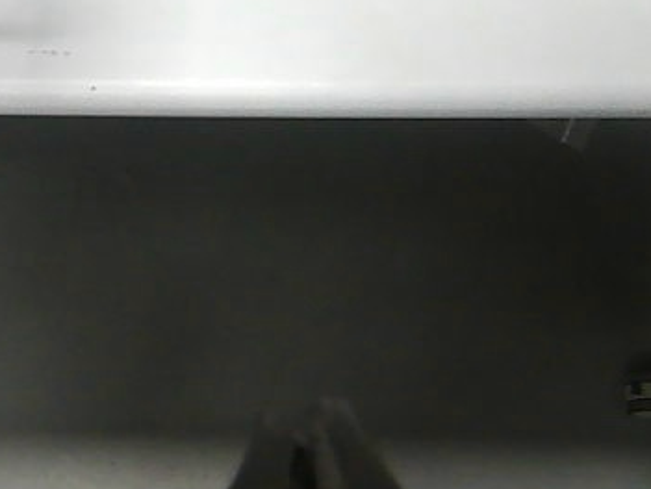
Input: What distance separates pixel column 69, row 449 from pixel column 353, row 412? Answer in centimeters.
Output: 32.2 centimeters
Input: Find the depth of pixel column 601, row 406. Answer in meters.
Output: 1.044 meters
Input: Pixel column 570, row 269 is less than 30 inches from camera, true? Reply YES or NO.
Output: NO
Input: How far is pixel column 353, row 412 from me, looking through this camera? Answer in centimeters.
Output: 103.9 centimeters
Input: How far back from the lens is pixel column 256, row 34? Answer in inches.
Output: 17.6 inches
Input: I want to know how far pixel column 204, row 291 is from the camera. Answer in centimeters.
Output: 108.9 centimeters
